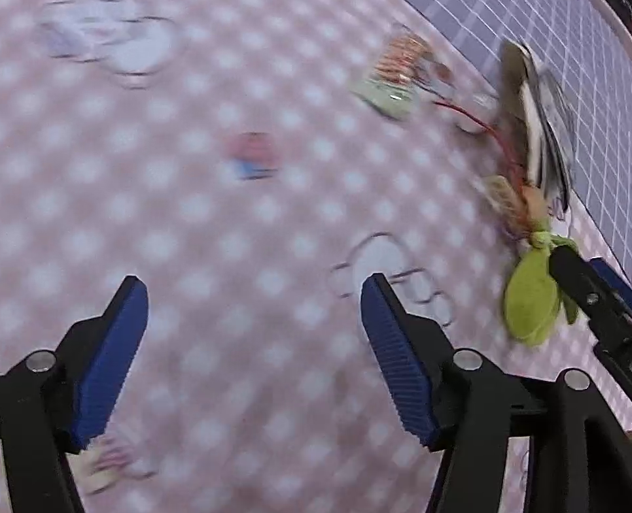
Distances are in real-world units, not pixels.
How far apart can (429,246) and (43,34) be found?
9.76 inches

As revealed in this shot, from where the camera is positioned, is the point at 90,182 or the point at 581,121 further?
the point at 581,121

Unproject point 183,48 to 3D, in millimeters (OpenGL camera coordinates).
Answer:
(-69, 110, -186)

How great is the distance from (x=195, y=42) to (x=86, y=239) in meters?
0.121

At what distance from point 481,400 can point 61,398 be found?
3.24 inches

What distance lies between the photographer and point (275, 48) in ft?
0.693

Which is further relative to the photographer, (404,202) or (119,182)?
(404,202)

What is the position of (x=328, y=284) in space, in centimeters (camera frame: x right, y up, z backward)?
(0.6, -1.4, -20.1)

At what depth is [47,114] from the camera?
5.94 inches

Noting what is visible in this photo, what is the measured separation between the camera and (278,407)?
0.593ft

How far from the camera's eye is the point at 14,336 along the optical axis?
0.441 feet

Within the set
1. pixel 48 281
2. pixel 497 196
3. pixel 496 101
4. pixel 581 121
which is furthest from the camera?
pixel 581 121

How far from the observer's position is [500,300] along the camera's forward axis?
0.253m

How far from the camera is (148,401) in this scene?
0.513 ft

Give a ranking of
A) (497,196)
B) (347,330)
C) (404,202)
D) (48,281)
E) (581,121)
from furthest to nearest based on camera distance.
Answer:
1. (581,121)
2. (497,196)
3. (404,202)
4. (347,330)
5. (48,281)

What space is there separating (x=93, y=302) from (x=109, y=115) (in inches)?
3.49

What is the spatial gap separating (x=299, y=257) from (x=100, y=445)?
129 mm

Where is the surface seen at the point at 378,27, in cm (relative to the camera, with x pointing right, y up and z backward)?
(5.0, 16.0, -25.2)

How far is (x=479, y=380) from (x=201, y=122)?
6.63 inches

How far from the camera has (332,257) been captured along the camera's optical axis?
0.204 metres

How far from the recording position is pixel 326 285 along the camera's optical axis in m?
0.200

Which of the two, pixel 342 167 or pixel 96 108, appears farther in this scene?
pixel 342 167

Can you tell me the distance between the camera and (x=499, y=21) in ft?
1.098
